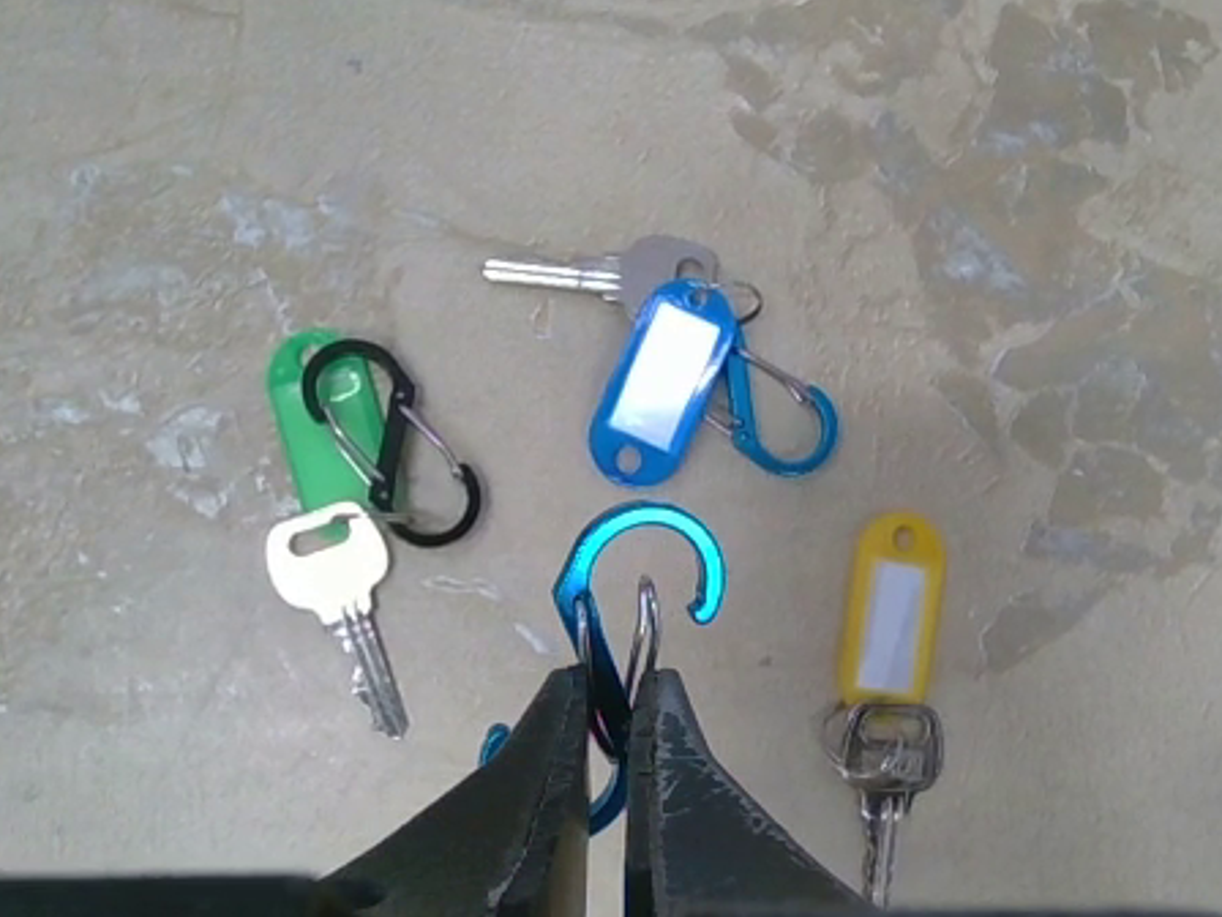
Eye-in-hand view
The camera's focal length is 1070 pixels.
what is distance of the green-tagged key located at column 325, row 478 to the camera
23.3 cm

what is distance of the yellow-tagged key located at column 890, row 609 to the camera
24.6 cm

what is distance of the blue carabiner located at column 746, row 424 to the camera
24.2 cm

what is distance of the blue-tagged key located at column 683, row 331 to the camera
23.6 cm

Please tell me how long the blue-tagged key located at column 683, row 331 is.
4.8 cm

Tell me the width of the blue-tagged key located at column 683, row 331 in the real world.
2.1 cm

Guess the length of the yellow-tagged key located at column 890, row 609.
4.3 cm

